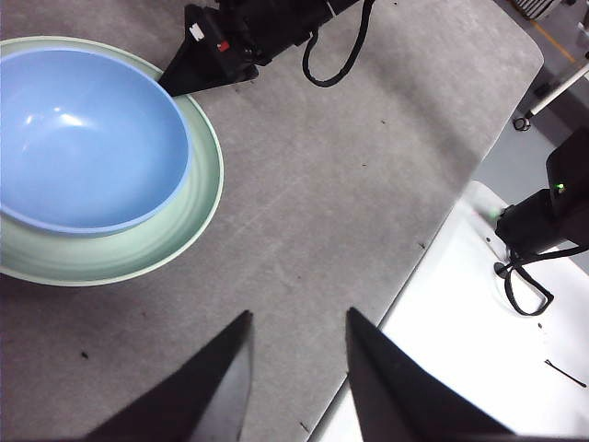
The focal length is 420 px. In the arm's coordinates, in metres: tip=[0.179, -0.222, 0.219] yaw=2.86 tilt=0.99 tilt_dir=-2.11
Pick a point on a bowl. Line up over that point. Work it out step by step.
Bowl: at (83, 138)
Where the gripper would land: (195, 420)
Offset right in the image ≈ -0.112 m
Offset up in the image ≈ 0.178 m
Image right, in the arm's axes = (cos(yaw), sin(yaw)) = (cos(2.86), sin(2.86)) = (-0.961, 0.278)
Image up, in the arm's axes = (-sin(yaw), cos(yaw)) = (-0.278, -0.961)
Move = offset right · image right + offset up · image up = -0.112 · (-0.961, 0.278) + 0.178 · (-0.278, -0.961) = (0.058, -0.202) m
New position = tip + move = (0.179, -0.222) + (0.058, -0.202) = (0.237, -0.424) m
Length of the move = √(0.058² + (-0.202)²) = 0.210 m
Lined up before the move (within 0.02 m)? 0.210 ≥ 0.02, so no
